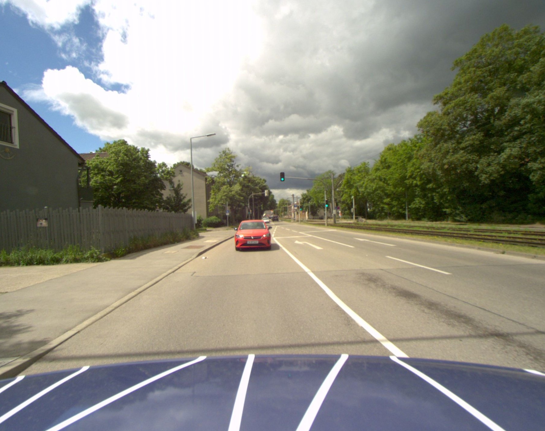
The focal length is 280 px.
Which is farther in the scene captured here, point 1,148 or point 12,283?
point 1,148

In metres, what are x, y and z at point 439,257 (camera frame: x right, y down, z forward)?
(5.81, 1.47, 10.21)

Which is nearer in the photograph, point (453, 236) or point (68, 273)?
point (68, 273)

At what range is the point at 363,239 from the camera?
1755cm

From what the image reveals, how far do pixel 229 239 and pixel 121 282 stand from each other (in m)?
13.9

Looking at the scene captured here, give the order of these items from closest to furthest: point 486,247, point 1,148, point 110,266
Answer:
point 110,266 → point 486,247 → point 1,148

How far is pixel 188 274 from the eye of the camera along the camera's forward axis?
26.9ft

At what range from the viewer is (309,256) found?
1132 centimetres

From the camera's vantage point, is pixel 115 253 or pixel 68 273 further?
pixel 115 253

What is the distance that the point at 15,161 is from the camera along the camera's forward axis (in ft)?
44.9

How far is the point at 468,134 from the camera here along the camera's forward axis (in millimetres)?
26936

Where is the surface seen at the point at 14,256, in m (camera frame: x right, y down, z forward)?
(-9.39, 1.48, 9.31)

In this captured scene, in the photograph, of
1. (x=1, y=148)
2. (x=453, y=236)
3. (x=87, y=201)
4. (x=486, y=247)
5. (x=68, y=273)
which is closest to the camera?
(x=68, y=273)

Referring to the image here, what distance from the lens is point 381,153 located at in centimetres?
5771

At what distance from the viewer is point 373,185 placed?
5037 cm

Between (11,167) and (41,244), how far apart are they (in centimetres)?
756

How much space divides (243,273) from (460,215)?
3209cm

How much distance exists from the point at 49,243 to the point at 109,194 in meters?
29.8

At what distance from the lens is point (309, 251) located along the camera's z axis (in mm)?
12926

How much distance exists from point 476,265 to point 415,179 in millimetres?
34040

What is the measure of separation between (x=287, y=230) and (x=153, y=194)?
22.8 metres

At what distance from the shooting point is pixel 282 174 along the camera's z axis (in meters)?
31.7

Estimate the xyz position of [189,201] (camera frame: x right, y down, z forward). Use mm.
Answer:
(-12881, -2140, 41254)
